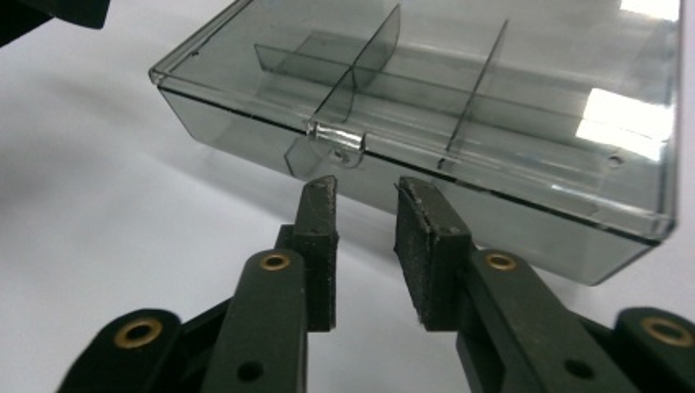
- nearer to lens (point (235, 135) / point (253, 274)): Point (253, 274).
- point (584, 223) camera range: 9.2 centimeters.
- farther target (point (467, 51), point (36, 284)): Point (467, 51).
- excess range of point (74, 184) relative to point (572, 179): 4.0 centimeters.
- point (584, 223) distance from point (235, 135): 12.7 centimeters.
